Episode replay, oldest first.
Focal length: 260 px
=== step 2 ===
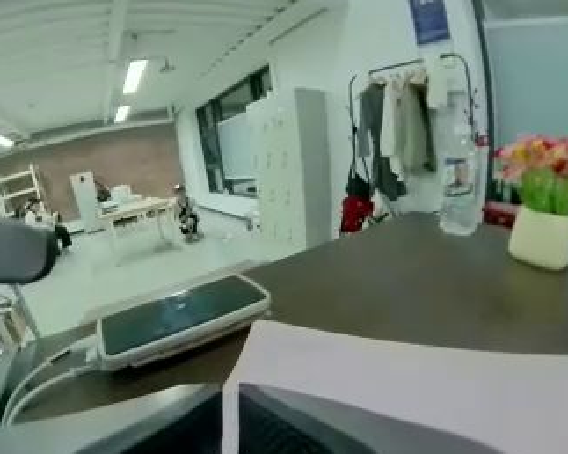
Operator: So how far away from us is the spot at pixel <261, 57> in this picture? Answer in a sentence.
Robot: Seen from the camera, the spot at pixel <261, 57> lies at a depth of 11.8 feet.
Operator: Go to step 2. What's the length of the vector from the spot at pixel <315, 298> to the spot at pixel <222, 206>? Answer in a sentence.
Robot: In the real scene, the spot at pixel <315, 298> and the spot at pixel <222, 206> are separated by 18.9 feet, point to point.
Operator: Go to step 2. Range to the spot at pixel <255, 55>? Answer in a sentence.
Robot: Relative to the camera, the spot at pixel <255, 55> sits at a depth of 11.9 feet.
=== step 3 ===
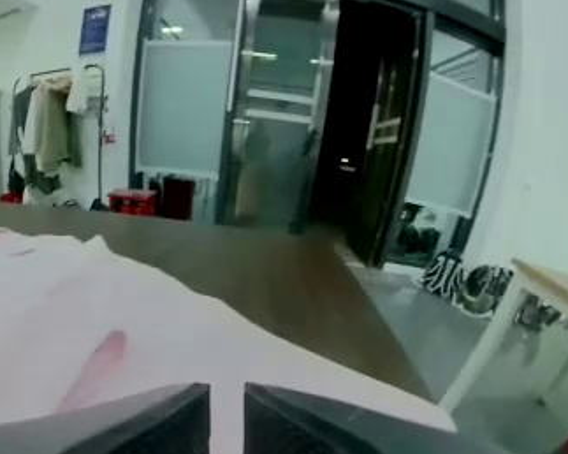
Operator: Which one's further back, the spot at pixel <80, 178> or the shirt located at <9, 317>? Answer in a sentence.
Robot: When the spot at pixel <80, 178> and the shirt located at <9, 317> are compared by camera distance, the farther is the spot at pixel <80, 178>.
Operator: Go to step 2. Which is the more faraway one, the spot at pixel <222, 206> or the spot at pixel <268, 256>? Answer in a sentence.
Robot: Of the spot at pixel <222, 206> and the spot at pixel <268, 256>, the one farther from the camera is the spot at pixel <222, 206>.
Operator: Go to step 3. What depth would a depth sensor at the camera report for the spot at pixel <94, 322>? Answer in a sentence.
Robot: The camera is separated from the spot at pixel <94, 322> by 0.5 feet.
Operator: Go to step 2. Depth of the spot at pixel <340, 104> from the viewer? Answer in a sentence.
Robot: The range from the camera to the spot at pixel <340, 104> is 9.1 feet.
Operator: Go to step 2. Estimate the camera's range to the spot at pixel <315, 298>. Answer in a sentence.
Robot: Measured from the camera, the spot at pixel <315, 298> is 1.0 feet away.
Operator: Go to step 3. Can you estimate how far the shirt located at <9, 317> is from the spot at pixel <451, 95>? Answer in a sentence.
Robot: The spot at pixel <451, 95> and the shirt located at <9, 317> are 10.5 feet apart.
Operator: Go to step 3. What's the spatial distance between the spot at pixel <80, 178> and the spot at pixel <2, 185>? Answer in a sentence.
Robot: The spot at pixel <80, 178> and the spot at pixel <2, 185> sit about 3.9 feet from each other.
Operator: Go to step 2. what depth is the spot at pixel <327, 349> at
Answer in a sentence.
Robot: The photo places the spot at pixel <327, 349> at a depth of 0.7 feet.
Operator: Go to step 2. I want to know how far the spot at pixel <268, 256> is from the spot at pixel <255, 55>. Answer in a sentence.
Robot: Taking depth into account, the spot at pixel <268, 256> and the spot at pixel <255, 55> are 9.5 feet apart.
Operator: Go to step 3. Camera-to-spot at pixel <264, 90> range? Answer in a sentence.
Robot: Relative to the camera, the spot at pixel <264, 90> sits at a depth of 7.4 feet.
